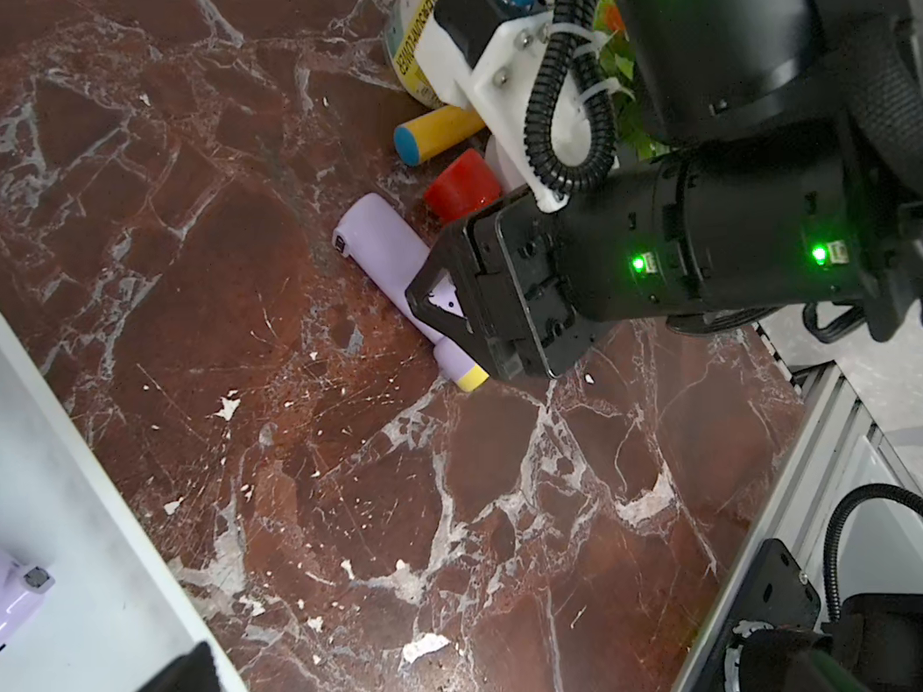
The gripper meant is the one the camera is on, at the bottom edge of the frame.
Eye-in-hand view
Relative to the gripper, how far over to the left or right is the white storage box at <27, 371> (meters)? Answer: Left: 0.168 m.
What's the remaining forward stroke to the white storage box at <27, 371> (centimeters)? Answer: Around 12.1 cm.
